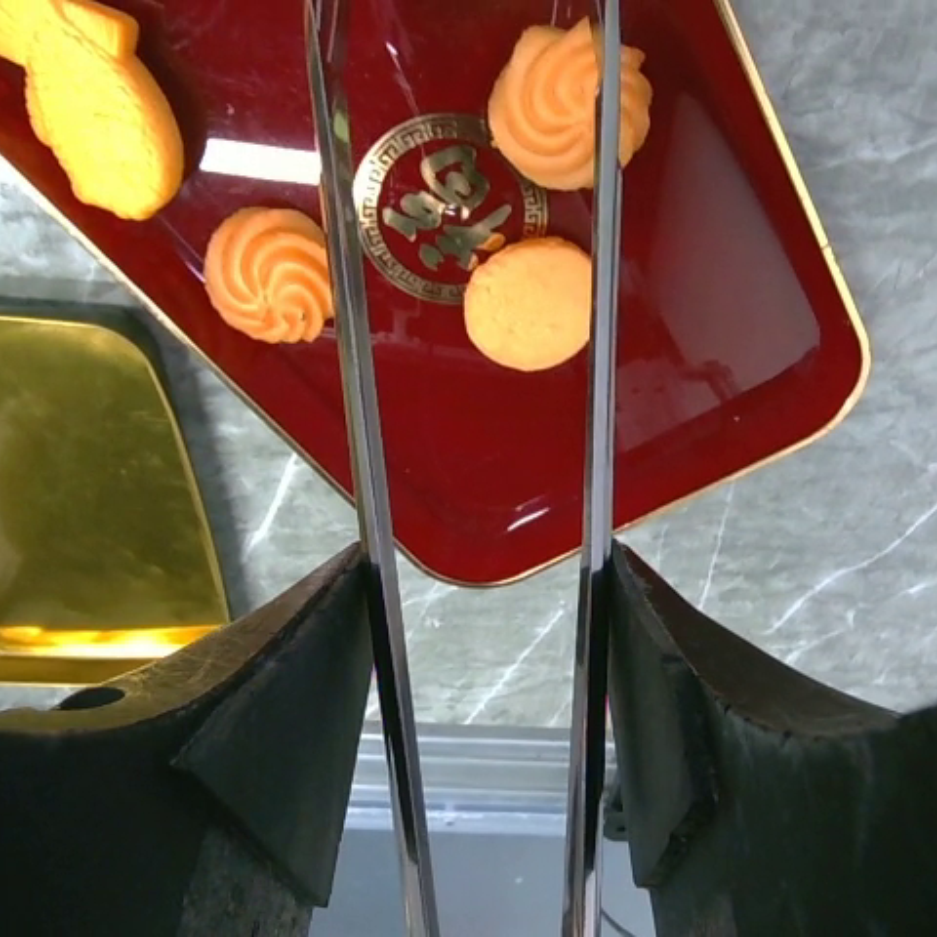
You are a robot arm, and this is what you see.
Are my finger tips less than 29 cm off from the red tray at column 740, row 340? True or false?
True.
Looking at the image, is the swirl cookie at column 268, row 274 situated on the gripper's left or right?
Left.
How much distance separates the camera from the swirl cookie at column 268, row 274? [cm] Roughly is fine.
22 cm.
